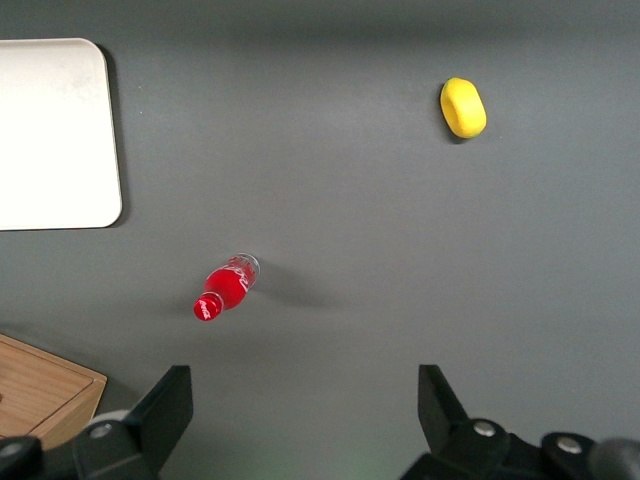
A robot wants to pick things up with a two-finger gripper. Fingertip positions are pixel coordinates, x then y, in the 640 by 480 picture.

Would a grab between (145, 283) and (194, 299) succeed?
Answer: No

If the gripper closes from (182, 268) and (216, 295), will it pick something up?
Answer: No

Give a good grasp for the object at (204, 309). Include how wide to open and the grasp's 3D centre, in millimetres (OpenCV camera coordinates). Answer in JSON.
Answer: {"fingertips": [[196, 287], [229, 315]], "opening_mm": 50, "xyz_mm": [-129, 71, 446]}

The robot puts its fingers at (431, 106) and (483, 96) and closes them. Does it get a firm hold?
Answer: Yes

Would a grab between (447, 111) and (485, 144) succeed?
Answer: No

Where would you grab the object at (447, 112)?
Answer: [[437, 117], [482, 98]]

